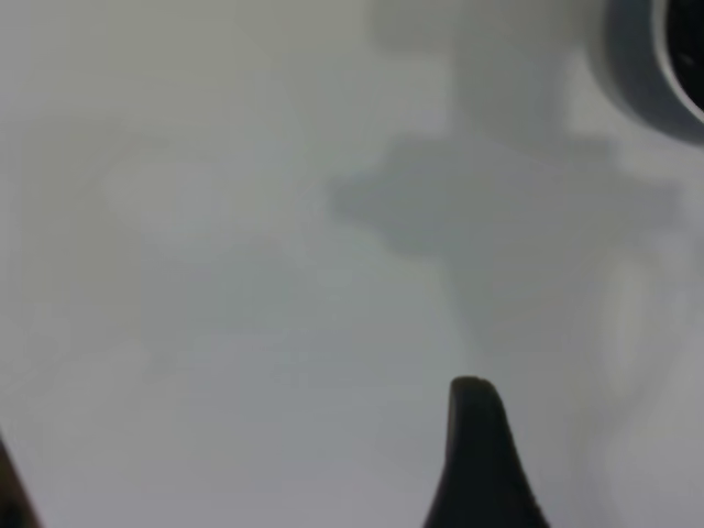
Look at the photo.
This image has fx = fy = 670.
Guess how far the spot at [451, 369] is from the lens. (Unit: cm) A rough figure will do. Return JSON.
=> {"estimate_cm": 35}
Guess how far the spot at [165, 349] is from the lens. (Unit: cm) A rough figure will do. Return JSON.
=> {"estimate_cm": 39}
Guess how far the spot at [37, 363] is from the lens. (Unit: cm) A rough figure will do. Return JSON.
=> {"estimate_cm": 41}
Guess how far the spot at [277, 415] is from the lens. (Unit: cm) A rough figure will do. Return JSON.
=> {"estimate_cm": 38}
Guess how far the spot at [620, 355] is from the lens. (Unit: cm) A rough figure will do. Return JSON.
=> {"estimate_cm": 33}
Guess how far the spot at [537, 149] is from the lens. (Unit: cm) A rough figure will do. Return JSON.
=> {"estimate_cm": 31}
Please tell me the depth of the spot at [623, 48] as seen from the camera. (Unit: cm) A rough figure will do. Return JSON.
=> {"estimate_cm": 30}
